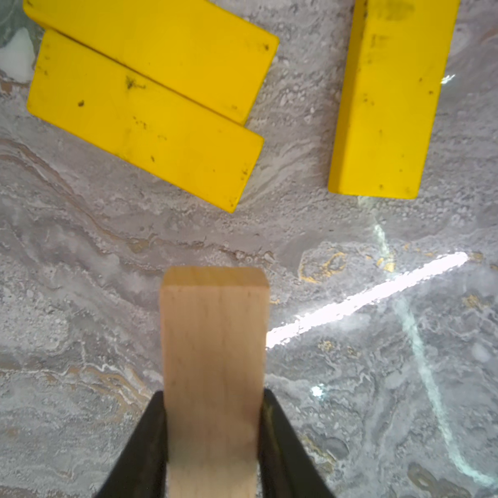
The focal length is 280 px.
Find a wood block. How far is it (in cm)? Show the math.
Pixel: (215, 301)
Edges: (164, 382), (263, 382)
Apparent span = 263 - 164 = 99 px
True span ≈ 2.8 cm
Depth = focal length · true span / apparent span = 280 · 2.8 / 99 = 7.9 cm
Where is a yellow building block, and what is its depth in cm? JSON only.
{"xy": [181, 42], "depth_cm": 10.1}
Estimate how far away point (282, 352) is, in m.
0.14
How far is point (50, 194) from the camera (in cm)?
13.1
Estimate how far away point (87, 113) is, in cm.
10.8
